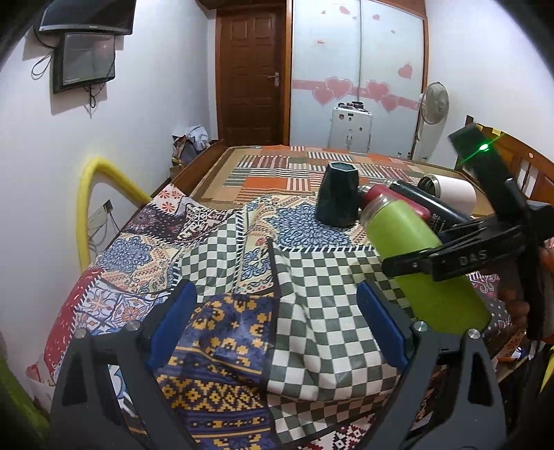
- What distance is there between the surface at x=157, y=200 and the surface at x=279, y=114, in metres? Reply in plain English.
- Measured point to point, the surface at x=157, y=200 and the surface at x=279, y=114 are 2.320 m apart.
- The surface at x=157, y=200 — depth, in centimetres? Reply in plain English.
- The surface at x=157, y=200 appears at a camera distance of 54.3 cm.
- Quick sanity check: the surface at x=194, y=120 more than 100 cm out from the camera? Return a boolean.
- True
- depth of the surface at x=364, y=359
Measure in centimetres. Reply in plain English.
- In this image, the depth of the surface at x=364, y=359 is roughly 14.5 cm.
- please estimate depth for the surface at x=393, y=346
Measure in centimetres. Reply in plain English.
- The surface at x=393, y=346 has a depth from the camera of 6.8 cm.
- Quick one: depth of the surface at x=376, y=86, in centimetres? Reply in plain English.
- From the viewpoint of this photo, the surface at x=376, y=86 is 165.8 cm away.
